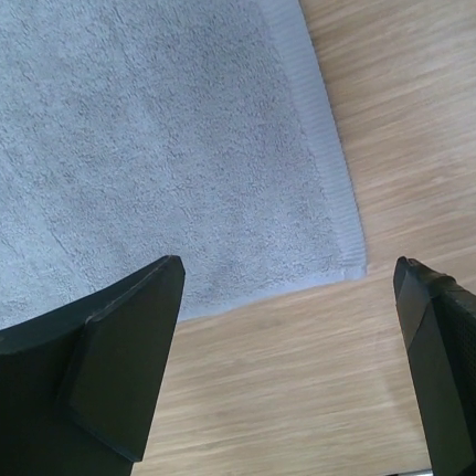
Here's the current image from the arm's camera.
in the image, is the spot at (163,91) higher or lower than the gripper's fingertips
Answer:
Higher.
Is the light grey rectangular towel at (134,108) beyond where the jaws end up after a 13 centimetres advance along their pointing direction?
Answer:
No.
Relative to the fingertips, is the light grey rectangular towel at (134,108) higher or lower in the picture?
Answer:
Higher.
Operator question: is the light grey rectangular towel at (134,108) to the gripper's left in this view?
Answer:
Yes.
